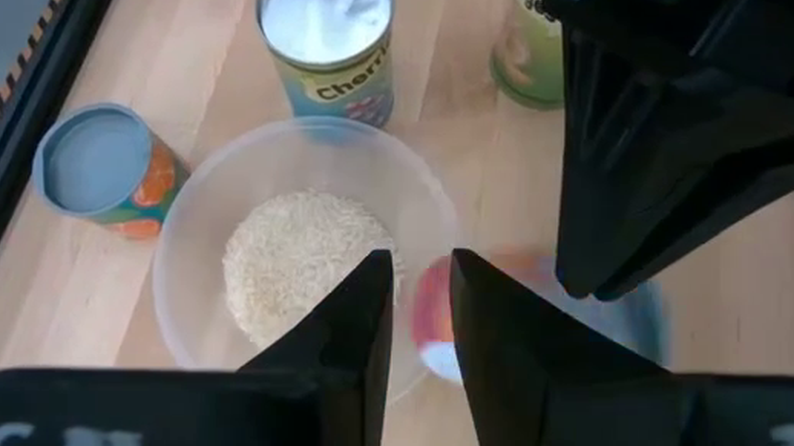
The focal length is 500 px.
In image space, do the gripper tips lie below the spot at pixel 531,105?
yes
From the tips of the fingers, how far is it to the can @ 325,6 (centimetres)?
approx. 17.2 centimetres
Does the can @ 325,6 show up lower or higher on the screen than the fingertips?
higher
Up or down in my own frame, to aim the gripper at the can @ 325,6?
up
